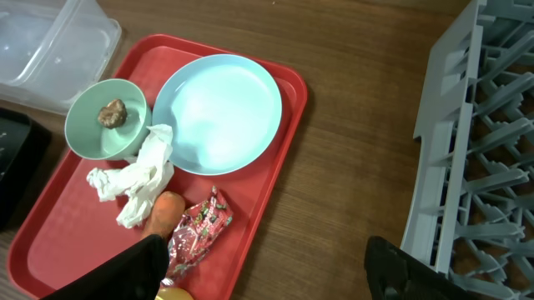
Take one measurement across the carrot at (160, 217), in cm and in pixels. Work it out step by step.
Physical span ~ 3.4 cm
Edge pixels: (151, 213), (177, 224)
Span in pixels = sqrt((177 - 151)**2 + (224 - 213)**2) = 28 px
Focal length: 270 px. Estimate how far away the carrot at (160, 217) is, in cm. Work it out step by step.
Depth = focal length * physical span / span in pixels = 270 * 3.4 / 28 = 32.8 cm
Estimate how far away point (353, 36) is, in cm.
41.9
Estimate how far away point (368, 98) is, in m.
0.383
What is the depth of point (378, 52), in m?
0.405
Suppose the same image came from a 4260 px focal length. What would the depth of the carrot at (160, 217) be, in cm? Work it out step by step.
Depth = focal length * physical span / span in pixels = 4260 * 3.4 / 28 = 517.3 cm
